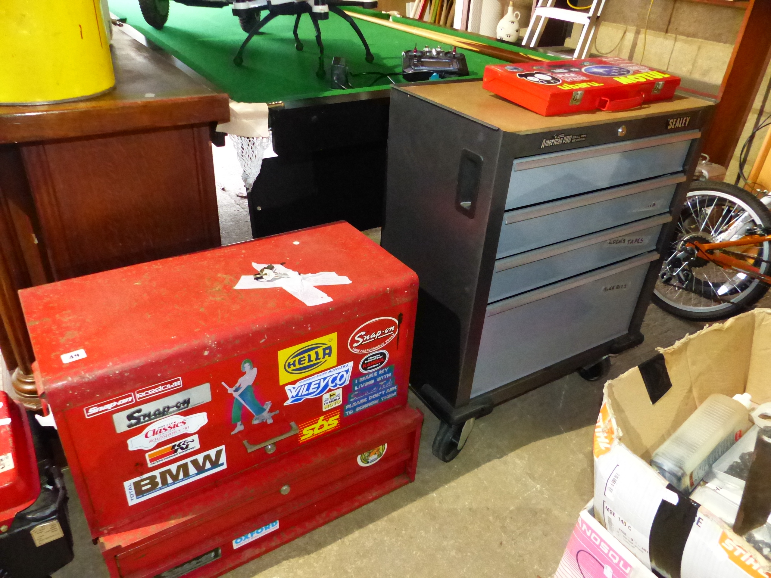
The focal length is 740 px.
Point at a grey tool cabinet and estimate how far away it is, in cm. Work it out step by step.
Position in the image: (526, 238)
Opposite edges: (434, 451), (597, 112)
Span in the image = √((597 - 434)² + (451 - 112)²) = 376 px
Real span ≈ 91.3 cm
Depth = focal length · real span / span in the image = 740 · 91.3 / 376 = 179.7 cm
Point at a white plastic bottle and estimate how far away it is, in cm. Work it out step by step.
Position in the image: (702, 440)
Opposite edges: (665, 478), (748, 394)
Span in the image = √((748 - 665)² + (478 - 394)²) = 118 px
Real span ≈ 24.0 cm
Depth = focal length · real span / span in the image = 740 · 24.0 / 118 = 150.5 cm
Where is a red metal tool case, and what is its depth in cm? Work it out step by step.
Position in the image: (579, 84)
Opposite edges: (482, 84), (678, 84)
Span in the image = 678 - 482 = 196 px
Real span ≈ 45.4 cm
Depth = focal length · real span / span in the image = 740 · 45.4 / 196 = 171.4 cm
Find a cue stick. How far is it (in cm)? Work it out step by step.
Position in the image: (451, 40)
Opposite edges: (343, 11), (544, 60)
Span in the image = √((544 - 343)² + (60 - 11)²) = 207 px
Real span ≈ 77.8 cm
Depth = focal length · real span / span in the image = 740 · 77.8 / 207 = 278.1 cm
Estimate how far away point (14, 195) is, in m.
1.55
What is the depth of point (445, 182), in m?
1.69
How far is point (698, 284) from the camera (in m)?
2.71
